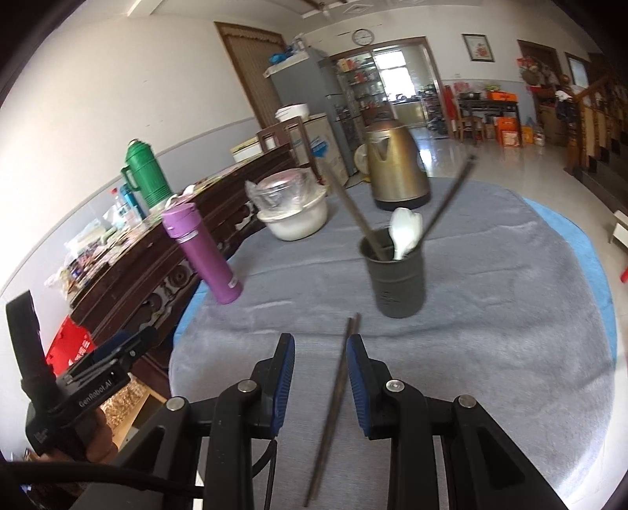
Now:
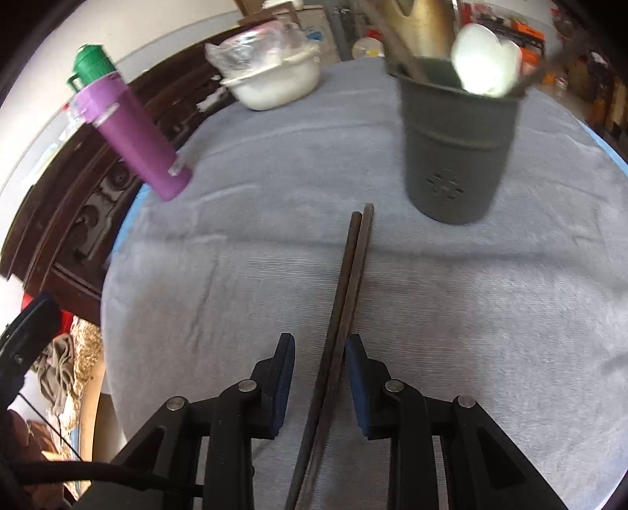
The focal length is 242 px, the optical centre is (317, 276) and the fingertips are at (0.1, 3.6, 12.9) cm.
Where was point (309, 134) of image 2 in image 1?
[322, 266]
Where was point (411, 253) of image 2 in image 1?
[376, 335]
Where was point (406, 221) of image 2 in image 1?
[375, 319]
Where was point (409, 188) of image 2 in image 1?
[376, 302]
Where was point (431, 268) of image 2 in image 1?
[385, 341]
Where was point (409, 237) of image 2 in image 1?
[376, 328]
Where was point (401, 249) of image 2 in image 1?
[371, 334]
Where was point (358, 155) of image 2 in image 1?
[351, 283]
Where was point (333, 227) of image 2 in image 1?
[337, 326]
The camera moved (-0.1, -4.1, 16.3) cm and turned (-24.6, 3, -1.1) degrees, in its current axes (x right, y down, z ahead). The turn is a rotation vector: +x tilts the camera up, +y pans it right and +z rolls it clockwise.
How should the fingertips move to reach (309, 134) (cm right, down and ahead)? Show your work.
In image 1: (322, 266)
Lens distortion: too large to triangulate
Depth ≈ 25.6 cm
Right of the camera ≈ -1.0 cm
Down from the camera ≈ -17.2 cm
From the fingertips = (right, down, depth) - fingertips = (-1.0, -17.2, 25.6) - (0.1, 3.6, 12.9) = (-1.1, -20.8, 12.7) cm
Would closing now pinch that exact spot? no
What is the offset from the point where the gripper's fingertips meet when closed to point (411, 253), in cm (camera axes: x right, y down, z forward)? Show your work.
In image 1: (376, 335)
Lens distortion: small
Corrected for the turn = (376, 335) rotated by (24.6, -3, 1.1) degrees = (362, 230)
Parallax in x = 362 - 411 = -49 px
Pixels from centre = 362 - 317 = 45 px
Depth = (focal length * move right - pixels from centre * move ahead) / parallax = (242 * (-0.1) - 45 * 16.3) / (-49) = (-24.2 - 733.5) / (-49) = -757.7 / (-49) = 15.5 cm
Right of the camera ≈ 6.4 cm
Down from the camera ≈ -1.6 cm
From the fingertips = (right, down, depth) - fingertips = (6.4, -1.6, 15.5) - (0.1, 3.6, 12.9) = (6.3, -5.2, 2.6) cm
Would closing now pinch that exact spot? no
